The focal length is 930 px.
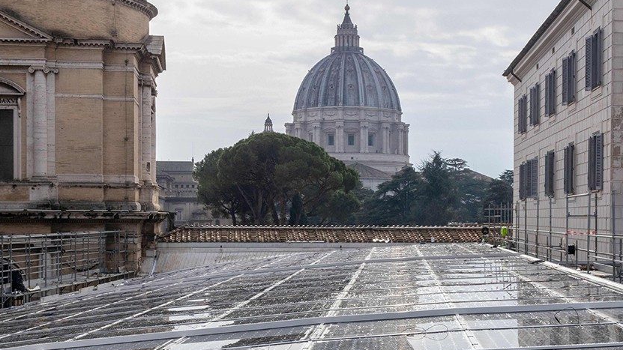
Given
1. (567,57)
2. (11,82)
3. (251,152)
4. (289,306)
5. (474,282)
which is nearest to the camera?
(289,306)

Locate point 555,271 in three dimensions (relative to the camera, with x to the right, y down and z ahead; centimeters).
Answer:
(457, 181, 1711)

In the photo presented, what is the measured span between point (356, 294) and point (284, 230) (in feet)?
93.1

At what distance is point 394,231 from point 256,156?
2920 cm

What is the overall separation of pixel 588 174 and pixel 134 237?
21040mm

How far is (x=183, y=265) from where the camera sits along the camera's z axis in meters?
38.1

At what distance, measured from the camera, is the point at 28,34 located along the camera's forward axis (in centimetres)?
3714

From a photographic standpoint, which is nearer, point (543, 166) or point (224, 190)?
point (543, 166)

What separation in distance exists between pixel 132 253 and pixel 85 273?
30.4 ft

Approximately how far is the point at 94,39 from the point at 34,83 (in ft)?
9.42

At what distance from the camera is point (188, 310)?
42.1ft

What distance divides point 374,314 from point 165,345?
240cm

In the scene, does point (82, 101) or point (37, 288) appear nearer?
point (37, 288)

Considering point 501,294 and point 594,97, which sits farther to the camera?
point 594,97

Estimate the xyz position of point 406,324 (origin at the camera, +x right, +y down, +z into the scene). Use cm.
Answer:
(98, 155, 954)

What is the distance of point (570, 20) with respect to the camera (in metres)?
24.2

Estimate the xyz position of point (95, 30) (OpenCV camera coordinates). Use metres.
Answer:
(-8.65, -5.82, 38.75)

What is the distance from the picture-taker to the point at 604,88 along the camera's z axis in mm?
20546

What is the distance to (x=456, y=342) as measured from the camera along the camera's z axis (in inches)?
324

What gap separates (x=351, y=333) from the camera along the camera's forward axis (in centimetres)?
920

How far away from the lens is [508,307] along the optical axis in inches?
407

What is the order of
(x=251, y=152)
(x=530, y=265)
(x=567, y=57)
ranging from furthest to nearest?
1. (x=251, y=152)
2. (x=567, y=57)
3. (x=530, y=265)

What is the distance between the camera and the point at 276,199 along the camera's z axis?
235 ft
